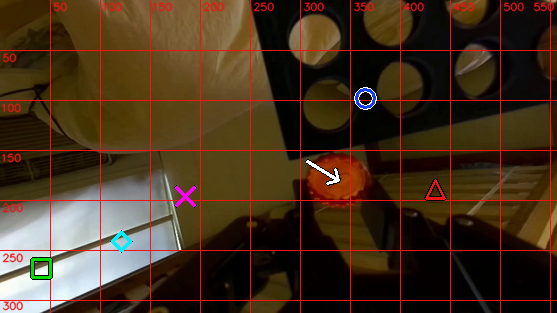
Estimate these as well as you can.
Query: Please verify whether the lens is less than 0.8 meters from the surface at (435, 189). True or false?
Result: false
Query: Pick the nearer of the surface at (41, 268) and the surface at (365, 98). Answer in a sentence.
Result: Of the surface at (41, 268) and the surface at (365, 98), the shallower in depth is the surface at (365, 98).
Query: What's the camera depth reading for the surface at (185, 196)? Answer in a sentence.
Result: The surface at (185, 196) appears at a camera distance of 1.34 meters.
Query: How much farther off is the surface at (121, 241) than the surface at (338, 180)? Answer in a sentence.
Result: The distance from the camera to the surface at (121, 241) exceeds that to the surface at (338, 180) by 1.01 meters.
